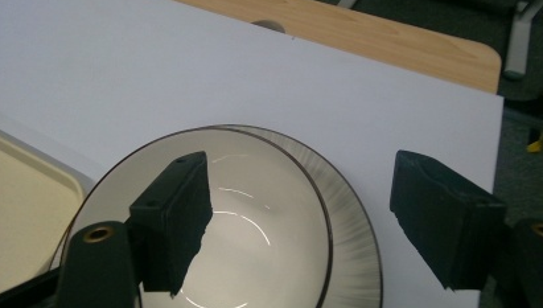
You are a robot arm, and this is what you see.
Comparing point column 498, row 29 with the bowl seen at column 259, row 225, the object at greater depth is point column 498, row 29.
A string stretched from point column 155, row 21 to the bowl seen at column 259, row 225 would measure 0.26 m.
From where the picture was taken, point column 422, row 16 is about 1.28 m away.
